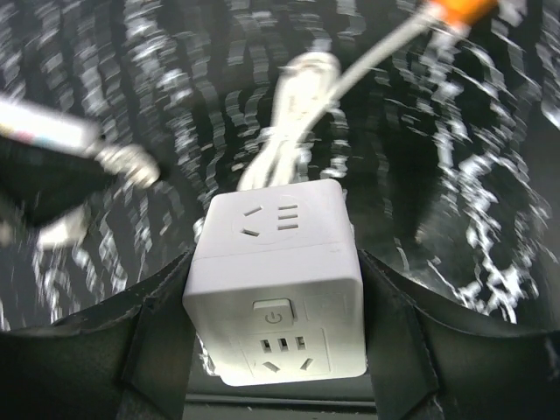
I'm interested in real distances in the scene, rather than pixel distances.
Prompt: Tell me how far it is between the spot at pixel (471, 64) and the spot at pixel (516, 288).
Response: 8 inches.

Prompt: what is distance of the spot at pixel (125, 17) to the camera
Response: 17 inches.

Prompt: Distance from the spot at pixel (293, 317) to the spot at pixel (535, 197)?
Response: 12 inches.

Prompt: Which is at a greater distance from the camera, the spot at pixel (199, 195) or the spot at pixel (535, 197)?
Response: The spot at pixel (199, 195).

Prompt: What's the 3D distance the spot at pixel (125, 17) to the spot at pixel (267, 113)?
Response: 10 inches.

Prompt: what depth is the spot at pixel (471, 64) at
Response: 13 inches.

